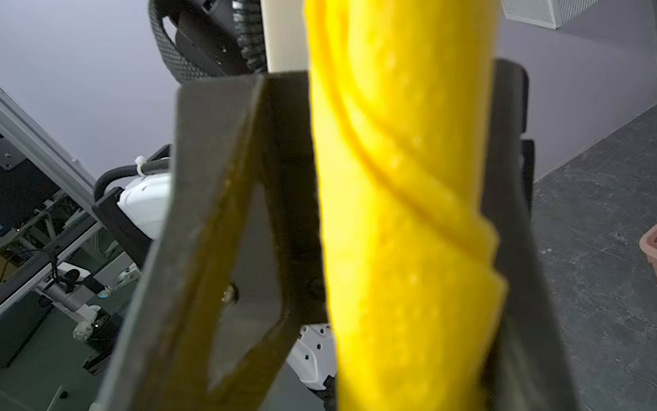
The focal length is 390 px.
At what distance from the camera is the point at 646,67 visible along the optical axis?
694 millimetres

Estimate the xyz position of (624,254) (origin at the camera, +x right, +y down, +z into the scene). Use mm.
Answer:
(429, 66, 514)

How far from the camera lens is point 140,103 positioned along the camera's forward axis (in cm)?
68.2

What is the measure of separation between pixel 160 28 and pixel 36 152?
615mm

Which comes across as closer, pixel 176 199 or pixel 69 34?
pixel 176 199

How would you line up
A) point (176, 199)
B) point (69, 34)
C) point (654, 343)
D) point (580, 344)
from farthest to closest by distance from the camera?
point (69, 34) > point (580, 344) > point (654, 343) > point (176, 199)

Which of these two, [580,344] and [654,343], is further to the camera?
[580,344]

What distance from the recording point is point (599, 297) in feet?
1.622

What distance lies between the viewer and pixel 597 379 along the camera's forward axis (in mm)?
428

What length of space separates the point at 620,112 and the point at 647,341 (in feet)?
1.610

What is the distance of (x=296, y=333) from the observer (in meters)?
0.108

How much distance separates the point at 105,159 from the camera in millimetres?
717

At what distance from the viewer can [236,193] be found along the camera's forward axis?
70 mm

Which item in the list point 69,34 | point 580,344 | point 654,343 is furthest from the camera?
point 69,34

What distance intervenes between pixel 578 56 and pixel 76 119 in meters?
0.871

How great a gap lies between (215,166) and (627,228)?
670mm

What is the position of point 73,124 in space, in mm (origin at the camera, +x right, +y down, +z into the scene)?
(-402, -121, 690)

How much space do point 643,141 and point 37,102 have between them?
3.323 feet

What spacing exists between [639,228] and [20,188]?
1.046 metres

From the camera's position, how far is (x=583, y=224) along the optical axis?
595 millimetres

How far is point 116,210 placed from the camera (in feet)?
1.266

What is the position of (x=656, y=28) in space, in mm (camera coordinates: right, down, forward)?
(621, -314, 669)

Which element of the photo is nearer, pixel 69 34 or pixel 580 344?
pixel 580 344
